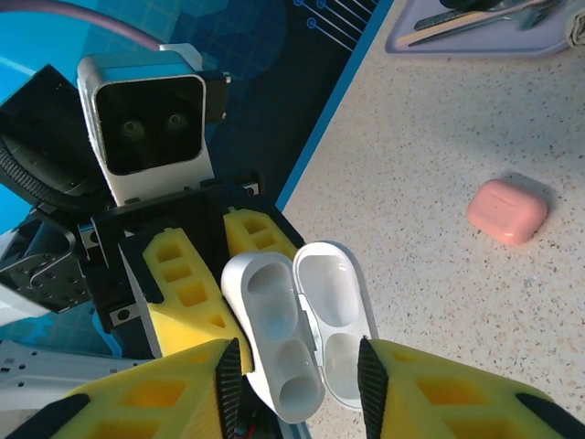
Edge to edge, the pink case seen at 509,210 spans 0.056 m.
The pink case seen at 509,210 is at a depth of 0.279 m.
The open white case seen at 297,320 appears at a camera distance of 0.118 m.
